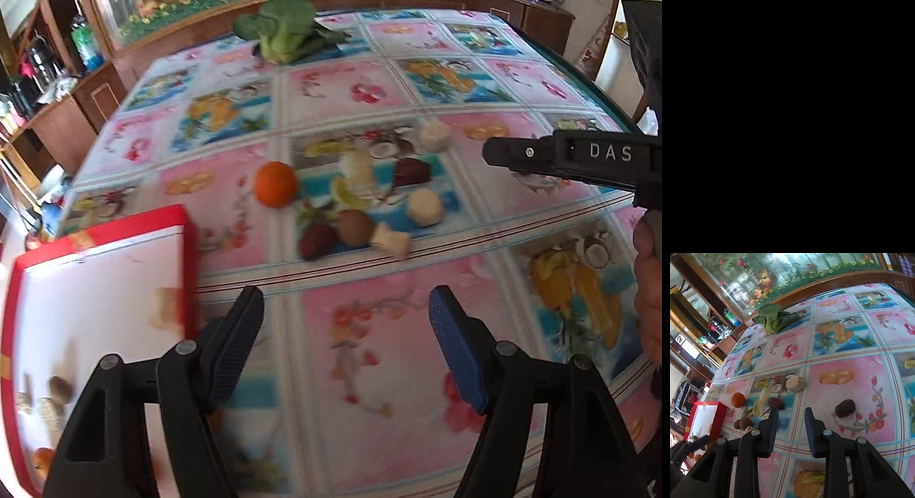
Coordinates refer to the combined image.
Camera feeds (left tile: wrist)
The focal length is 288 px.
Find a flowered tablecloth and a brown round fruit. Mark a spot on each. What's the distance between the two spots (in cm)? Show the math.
Flowered tablecloth: at (372, 331), depth ≈ 15.5 cm
Brown round fruit: at (356, 227), depth ≈ 17.4 cm
Difference across the image ≈ 5.9 cm
Depth difference = 17.4 - 15.5 = 1.9 cm
Distance = sqrt(difference across the image^2 + depth difference^2) = sqrt(5.9^2 + 1.9^2) = 6.2 cm
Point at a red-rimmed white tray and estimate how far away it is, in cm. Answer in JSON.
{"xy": [187, 246], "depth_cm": 17.4}
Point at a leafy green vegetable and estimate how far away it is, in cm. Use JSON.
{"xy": [283, 28], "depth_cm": 32.0}
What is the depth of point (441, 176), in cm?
21.8
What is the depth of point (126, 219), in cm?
17.7
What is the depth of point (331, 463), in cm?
11.0
